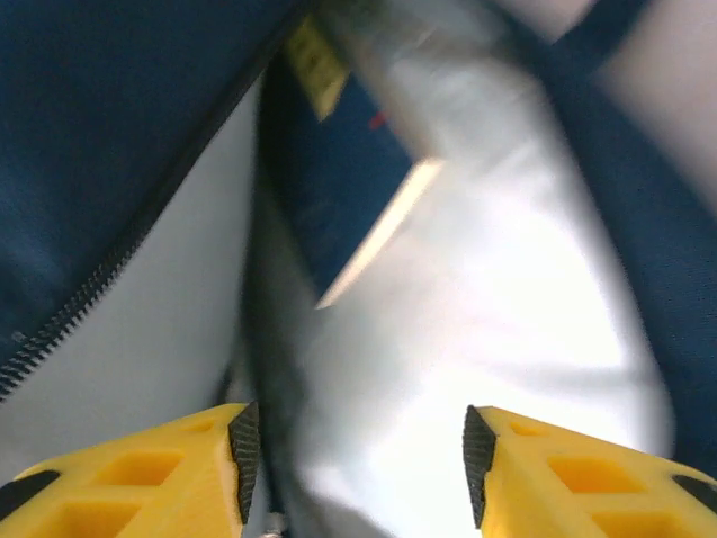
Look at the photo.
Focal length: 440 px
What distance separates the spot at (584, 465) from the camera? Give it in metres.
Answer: Somewhere near 0.071 metres.
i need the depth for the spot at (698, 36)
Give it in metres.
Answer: The depth is 0.169 metres.
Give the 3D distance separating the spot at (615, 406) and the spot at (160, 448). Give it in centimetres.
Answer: Close to 18.3 centimetres.
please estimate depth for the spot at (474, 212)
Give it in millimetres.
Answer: That's 207 millimetres.
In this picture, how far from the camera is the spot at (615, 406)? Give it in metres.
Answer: 0.186 metres or so.
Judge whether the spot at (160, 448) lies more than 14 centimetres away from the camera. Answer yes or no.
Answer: no
